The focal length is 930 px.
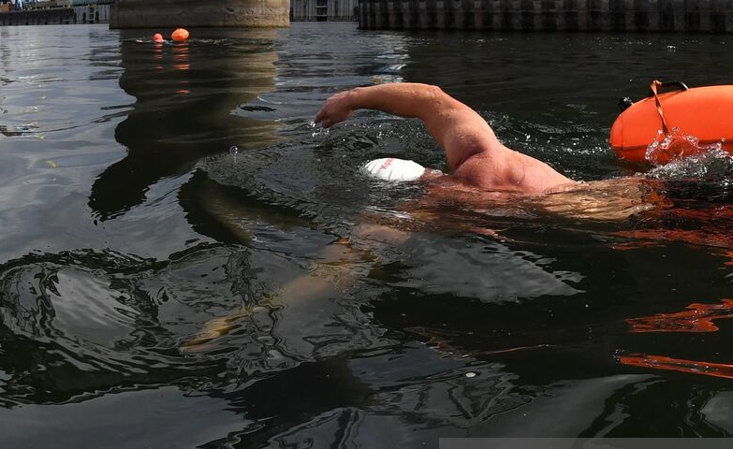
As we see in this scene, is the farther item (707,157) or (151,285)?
(707,157)

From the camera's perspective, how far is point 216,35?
2920cm

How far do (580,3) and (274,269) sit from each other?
22424 mm

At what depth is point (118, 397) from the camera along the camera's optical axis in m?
2.30

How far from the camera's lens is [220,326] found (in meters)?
2.73

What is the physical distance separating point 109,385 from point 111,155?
12.1ft

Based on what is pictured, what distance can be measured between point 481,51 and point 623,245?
14.0 m

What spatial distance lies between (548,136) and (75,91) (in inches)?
238

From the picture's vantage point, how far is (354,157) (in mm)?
5508

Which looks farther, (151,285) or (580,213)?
(580,213)

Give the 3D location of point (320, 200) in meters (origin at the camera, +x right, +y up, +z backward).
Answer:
(-0.21, 0.11, -4.31)

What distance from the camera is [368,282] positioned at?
3.06 metres

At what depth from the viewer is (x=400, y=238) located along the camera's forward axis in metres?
3.53

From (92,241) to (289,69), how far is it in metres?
10.1

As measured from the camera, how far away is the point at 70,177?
5.14m

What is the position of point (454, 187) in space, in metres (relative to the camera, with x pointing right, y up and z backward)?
(0.39, 0.16, -4.09)

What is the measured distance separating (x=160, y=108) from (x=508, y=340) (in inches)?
256

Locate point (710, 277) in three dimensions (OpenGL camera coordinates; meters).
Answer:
(1.13, -0.17, -2.99)

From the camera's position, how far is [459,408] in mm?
2074

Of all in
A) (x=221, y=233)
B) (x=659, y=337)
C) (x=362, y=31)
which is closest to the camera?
(x=659, y=337)

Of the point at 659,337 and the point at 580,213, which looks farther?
the point at 580,213

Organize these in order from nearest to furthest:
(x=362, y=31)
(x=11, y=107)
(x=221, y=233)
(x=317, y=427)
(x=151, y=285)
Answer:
(x=317, y=427) < (x=151, y=285) < (x=221, y=233) < (x=11, y=107) < (x=362, y=31)

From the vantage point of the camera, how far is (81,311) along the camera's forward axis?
2.92 metres
